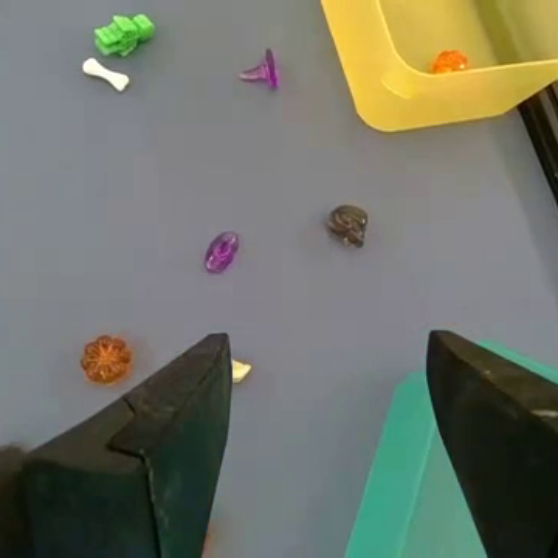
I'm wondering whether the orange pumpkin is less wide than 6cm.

Yes.

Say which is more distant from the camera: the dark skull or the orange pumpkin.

The dark skull.

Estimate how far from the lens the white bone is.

28.0cm.

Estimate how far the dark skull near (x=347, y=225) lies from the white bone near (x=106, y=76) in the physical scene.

15.8cm.

